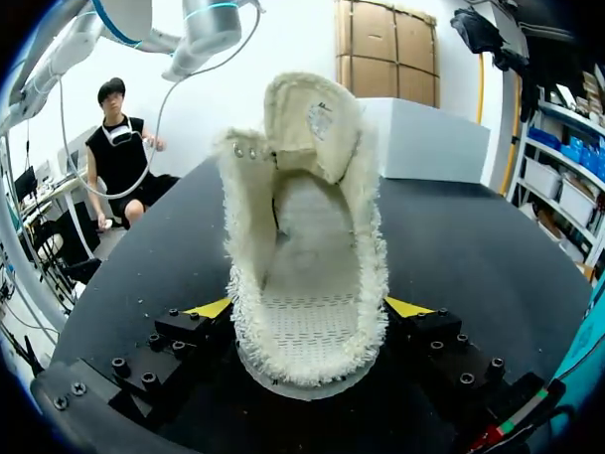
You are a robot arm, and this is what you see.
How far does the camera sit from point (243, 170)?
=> 4.9 inches
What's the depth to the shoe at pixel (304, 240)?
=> 6.4 inches
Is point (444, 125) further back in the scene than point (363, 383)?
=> Yes
